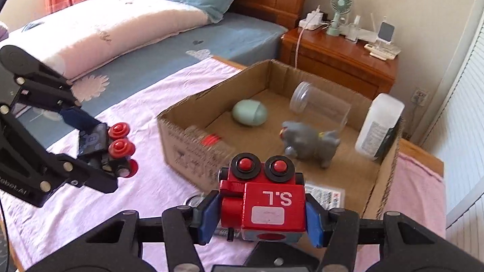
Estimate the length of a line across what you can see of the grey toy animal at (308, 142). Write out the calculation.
Actual size ≈ 4.0 cm
Edges: (304, 159), (312, 128)
Size in the image = sqrt((312 - 304)^2 + (159 - 128)^2) = 32 px
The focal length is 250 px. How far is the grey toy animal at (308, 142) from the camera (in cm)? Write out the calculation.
Depth = focal length * actual size / size in the image = 250 * 4.0 / 32 = 31.2 cm
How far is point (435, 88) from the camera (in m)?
1.072
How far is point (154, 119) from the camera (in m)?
0.377
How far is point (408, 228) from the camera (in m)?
0.075
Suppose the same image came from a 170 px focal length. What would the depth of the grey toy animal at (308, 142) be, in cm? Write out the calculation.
Depth = focal length * actual size / size in the image = 170 * 4.0 / 32 = 21.2 cm
